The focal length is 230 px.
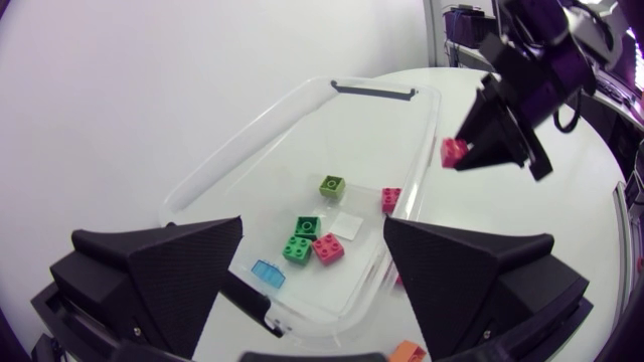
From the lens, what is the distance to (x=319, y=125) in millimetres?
321

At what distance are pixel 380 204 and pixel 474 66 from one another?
3.926 feet

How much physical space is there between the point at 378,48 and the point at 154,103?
83.0cm

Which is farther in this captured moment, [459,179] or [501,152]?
[459,179]

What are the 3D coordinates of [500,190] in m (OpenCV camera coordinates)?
(0.319, 0.045, 0.288)

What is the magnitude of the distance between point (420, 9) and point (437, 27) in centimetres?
55.3

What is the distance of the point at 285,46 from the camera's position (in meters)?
0.537

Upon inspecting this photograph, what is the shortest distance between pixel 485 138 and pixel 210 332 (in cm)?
40.5

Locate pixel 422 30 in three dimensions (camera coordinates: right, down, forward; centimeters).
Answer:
(66.8, -81.3, 110.3)

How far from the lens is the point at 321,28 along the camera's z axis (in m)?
0.599

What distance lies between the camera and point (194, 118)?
0.432m

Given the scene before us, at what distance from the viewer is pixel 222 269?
8.0 cm

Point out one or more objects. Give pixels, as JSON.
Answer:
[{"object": "clear container", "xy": [372, 91]}]

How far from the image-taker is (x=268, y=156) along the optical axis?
0.262 meters

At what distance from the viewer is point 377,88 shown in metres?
0.257

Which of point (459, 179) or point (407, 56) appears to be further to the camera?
point (407, 56)

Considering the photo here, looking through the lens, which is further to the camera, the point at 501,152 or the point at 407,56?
the point at 407,56

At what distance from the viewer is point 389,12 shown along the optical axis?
0.817m
